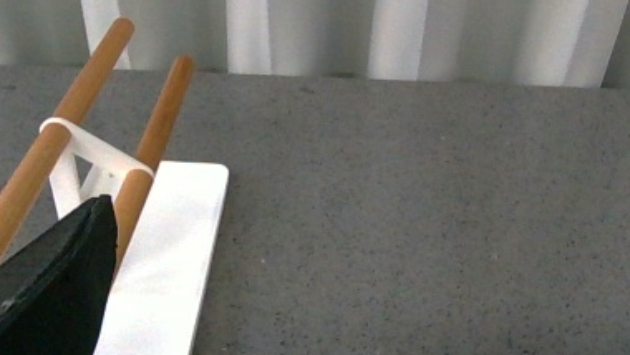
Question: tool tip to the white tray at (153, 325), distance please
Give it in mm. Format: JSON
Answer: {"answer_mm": 342}

